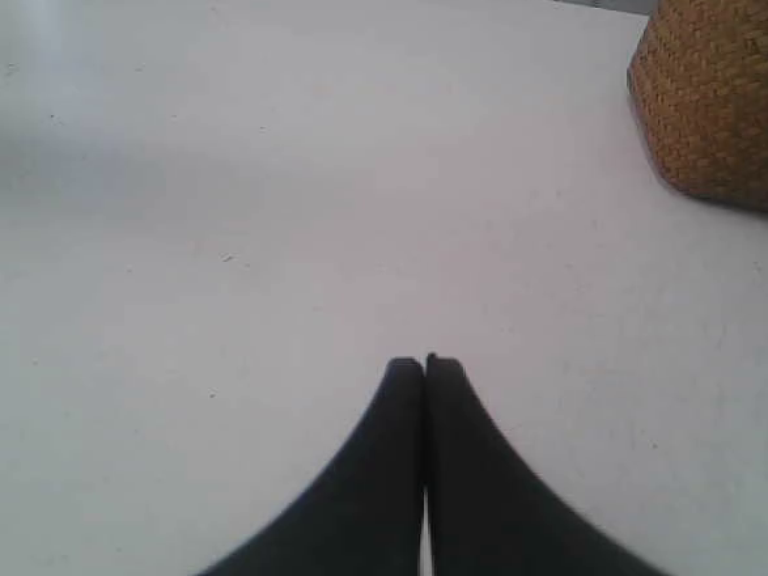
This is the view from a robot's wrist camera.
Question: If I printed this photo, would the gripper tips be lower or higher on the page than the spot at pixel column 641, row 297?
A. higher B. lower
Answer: B

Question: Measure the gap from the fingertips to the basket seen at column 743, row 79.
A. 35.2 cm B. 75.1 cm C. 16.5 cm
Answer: A

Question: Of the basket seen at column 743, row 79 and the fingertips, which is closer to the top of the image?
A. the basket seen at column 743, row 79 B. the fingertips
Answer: A

